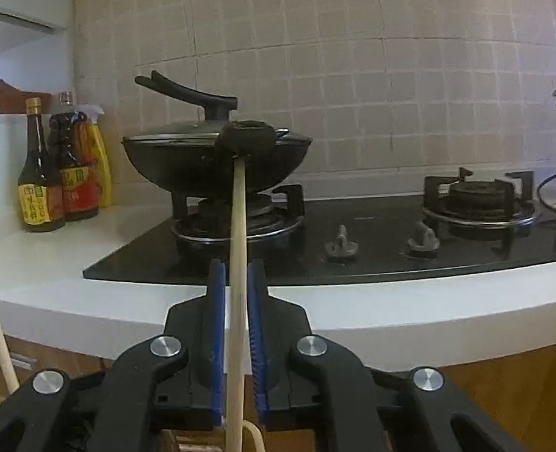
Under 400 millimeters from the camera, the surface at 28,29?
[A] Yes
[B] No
[B]
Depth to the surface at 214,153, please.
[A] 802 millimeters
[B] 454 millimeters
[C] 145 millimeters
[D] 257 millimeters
[B]
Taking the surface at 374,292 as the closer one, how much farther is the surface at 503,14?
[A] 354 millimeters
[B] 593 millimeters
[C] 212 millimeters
[A]
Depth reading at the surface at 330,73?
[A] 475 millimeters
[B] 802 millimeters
[B]
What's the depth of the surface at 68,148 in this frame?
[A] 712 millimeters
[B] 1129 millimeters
[A]
